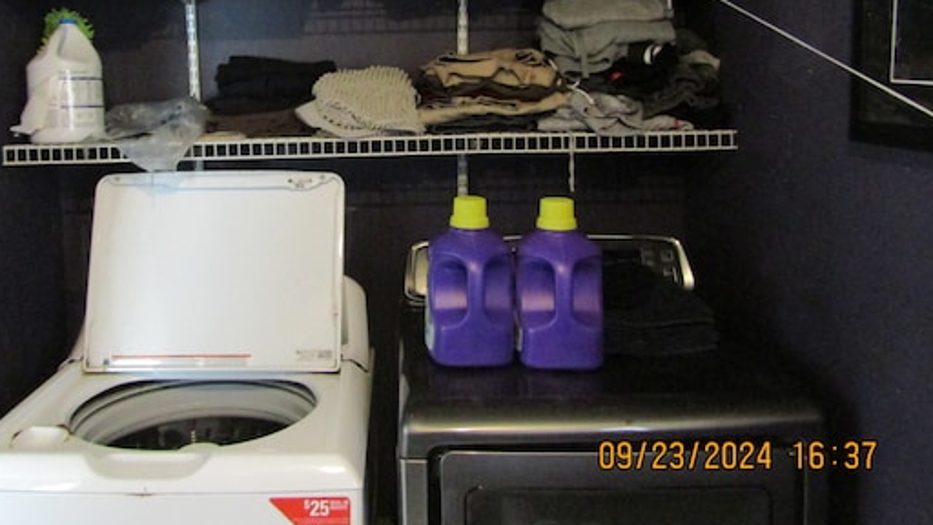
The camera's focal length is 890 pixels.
[INFO] the folded gray clothing at (598, 42) camera distance: 6.4 feet
[INFO] depth to the purple detergent bottle at (471, 290): 5.5 feet
[INFO] camera depth of the washer lid: 6.3 feet
